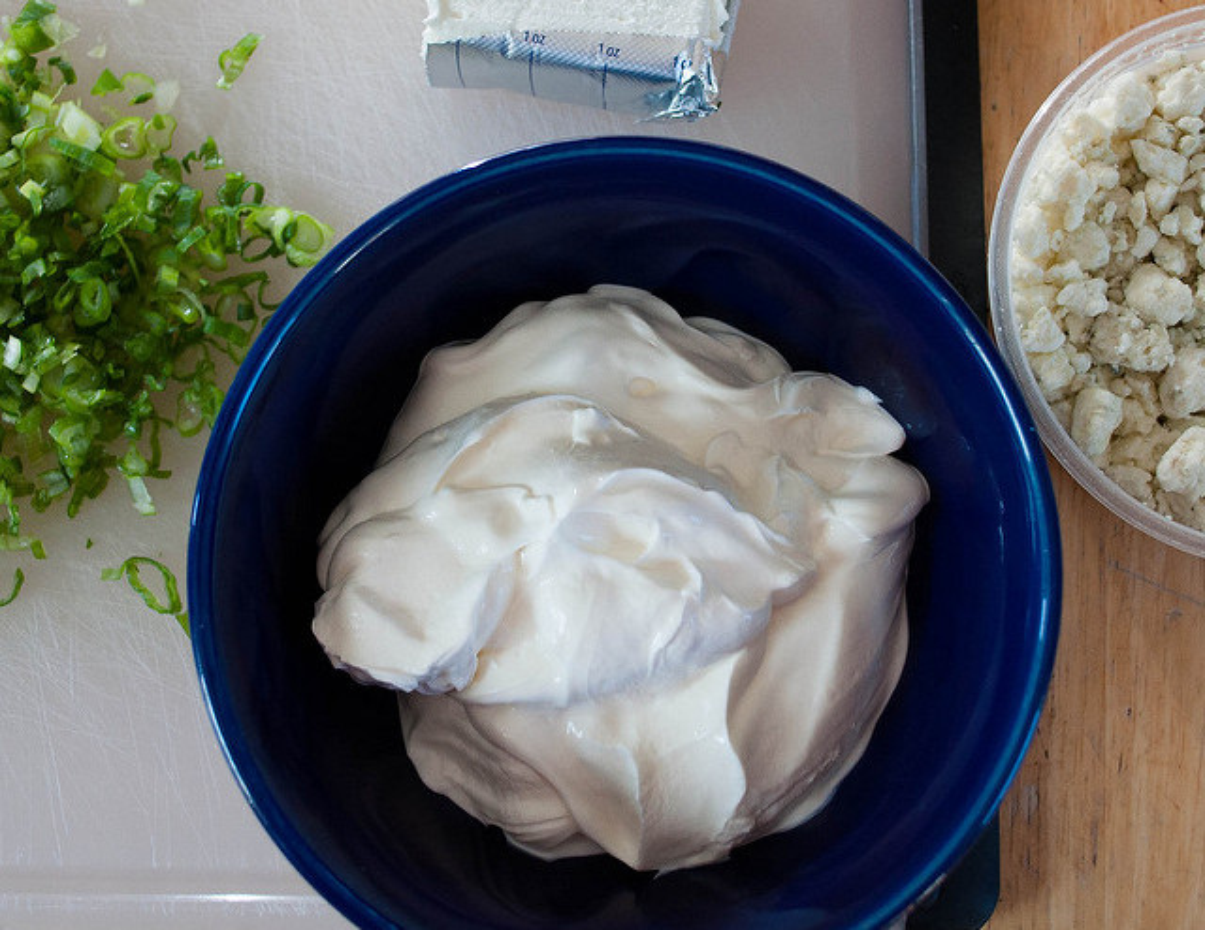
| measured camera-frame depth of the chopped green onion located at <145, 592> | 35 centimetres. |
